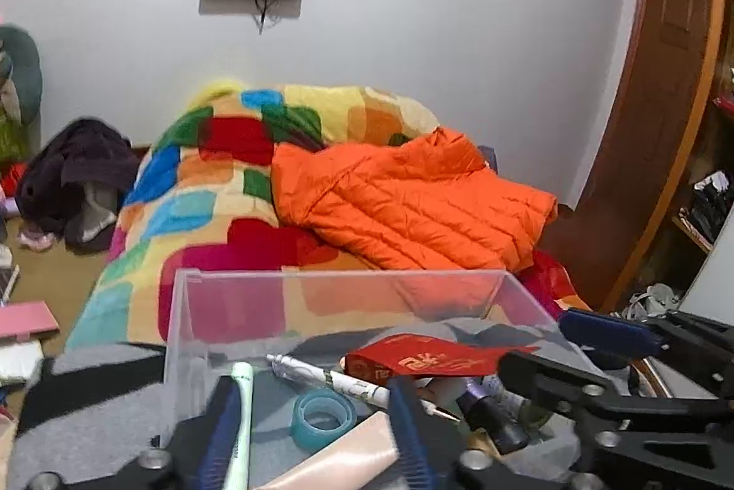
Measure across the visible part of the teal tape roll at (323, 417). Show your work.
Physical size ≈ 4.2 cm
Edges: (290, 435), (346, 397)
Size in pixels = √((346 − 290)² + (435 − 397)²) = 68 px
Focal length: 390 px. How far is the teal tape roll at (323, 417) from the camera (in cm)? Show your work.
Distance from the camera = focal length × physical size ÷ size in pixels = 390 × 4.2 ÷ 68 = 24.1 cm
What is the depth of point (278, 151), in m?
0.721
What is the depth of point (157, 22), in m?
1.219
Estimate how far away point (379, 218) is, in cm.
56.9
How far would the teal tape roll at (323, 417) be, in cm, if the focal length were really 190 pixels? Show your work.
Distance from the camera = focal length × physical size ÷ size in pixels = 190 × 4.2 ÷ 68 = 11.7 cm
